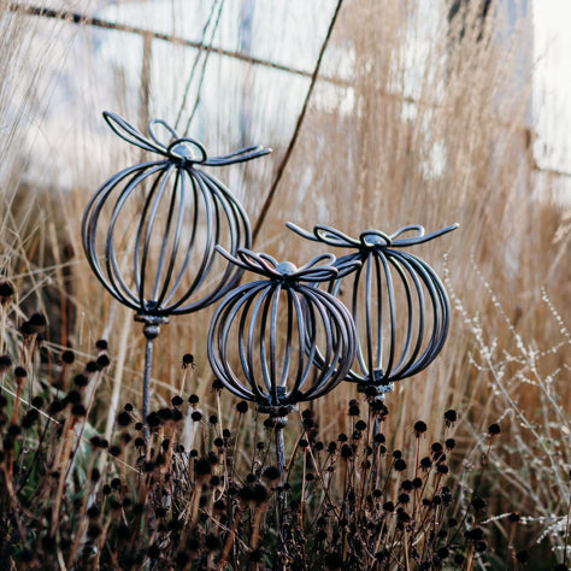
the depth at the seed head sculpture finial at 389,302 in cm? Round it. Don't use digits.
Eighty-six centimetres.
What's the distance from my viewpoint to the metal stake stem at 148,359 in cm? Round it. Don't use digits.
Eighty-two centimetres.
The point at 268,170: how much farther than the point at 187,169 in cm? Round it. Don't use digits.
Forty-two centimetres.
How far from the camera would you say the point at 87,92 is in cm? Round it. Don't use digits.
One hundred twenty-six centimetres.
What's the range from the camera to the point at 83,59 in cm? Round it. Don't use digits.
One hundred twenty-five centimetres.
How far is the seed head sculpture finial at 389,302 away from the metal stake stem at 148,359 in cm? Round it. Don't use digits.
Twenty-two centimetres.
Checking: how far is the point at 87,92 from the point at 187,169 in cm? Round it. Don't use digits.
Forty-nine centimetres.
